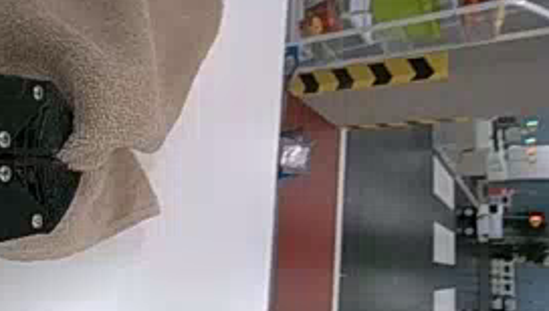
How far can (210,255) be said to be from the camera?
0.450 metres

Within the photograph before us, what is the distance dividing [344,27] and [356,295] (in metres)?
2.136

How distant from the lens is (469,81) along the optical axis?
7.293ft

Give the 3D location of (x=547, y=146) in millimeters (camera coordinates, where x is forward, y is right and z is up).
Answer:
(10063, 5847, 198)

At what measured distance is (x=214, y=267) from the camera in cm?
45.6

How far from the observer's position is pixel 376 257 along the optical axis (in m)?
3.887

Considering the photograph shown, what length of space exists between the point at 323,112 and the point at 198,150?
2389mm

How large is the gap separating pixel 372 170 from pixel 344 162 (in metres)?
0.695

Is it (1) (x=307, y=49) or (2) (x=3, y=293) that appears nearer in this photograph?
(2) (x=3, y=293)

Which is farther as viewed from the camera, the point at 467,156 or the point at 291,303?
the point at 467,156

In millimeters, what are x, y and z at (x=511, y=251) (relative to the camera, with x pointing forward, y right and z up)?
(10559, 5351, -2186)

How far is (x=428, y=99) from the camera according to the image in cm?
247.9

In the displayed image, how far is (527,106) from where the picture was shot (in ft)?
8.016

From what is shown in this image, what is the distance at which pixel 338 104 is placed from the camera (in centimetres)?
264.6

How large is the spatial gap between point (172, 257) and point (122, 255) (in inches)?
2.42

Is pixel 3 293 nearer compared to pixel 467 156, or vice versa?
pixel 3 293

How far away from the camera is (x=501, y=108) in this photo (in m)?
2.492
